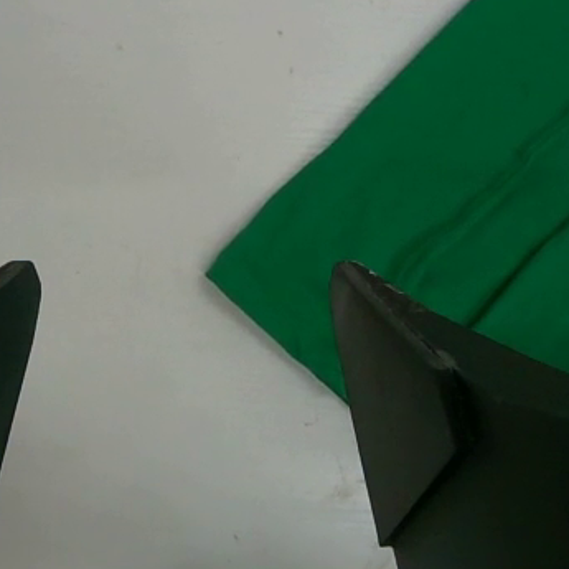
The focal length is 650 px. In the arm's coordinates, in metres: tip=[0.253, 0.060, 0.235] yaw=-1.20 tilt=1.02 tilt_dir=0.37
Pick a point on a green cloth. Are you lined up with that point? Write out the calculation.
Green cloth: at (536, 180)
Going straight down, the gripper lands at: (193, 287)
Gap right in the image ≈ 0.200 m
Gap up in the image ≈ 0.061 m
Image right, in the arm's axes = (cos(yaw), sin(yaw)) = (cos(-1.20), sin(-1.20)) = (0.362, -0.932)
Image up, in the arm's axes = (-sin(yaw), cos(yaw)) = (0.932, 0.362)
Move = gap right × image right + gap up × image up = 0.200 × (0.362, -0.932) + 0.061 × (0.932, 0.362) = (0.129, -0.164) m
Target = tip + move = (0.253, 0.060) + (0.129, -0.164) = (0.382, -0.104) m
Distance to move = √(0.129² + (-0.164)²) = 0.209 m
Lined up (within 0.02 m)? 0.209 ≥ 0.02, so no
